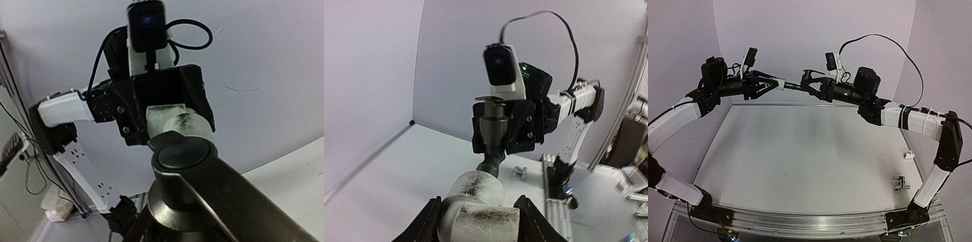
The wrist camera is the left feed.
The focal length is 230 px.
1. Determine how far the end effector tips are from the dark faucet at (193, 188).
4 centimetres
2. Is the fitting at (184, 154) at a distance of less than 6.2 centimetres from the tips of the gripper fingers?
yes
